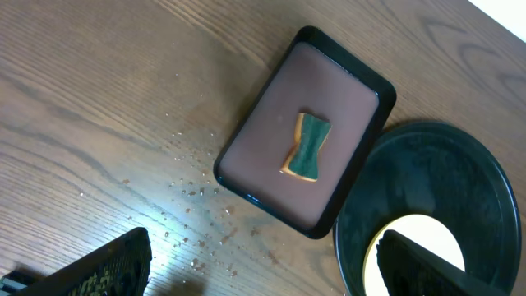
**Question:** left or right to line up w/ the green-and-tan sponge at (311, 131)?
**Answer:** right

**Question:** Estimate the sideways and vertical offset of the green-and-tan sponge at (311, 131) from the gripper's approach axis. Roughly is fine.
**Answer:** 0.07 metres to the right and 0.08 metres down

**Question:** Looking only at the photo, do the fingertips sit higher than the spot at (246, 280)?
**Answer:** yes

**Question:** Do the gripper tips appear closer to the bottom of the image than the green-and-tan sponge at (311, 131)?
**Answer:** yes

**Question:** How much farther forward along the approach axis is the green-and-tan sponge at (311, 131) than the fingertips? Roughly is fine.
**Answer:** 0.30 metres

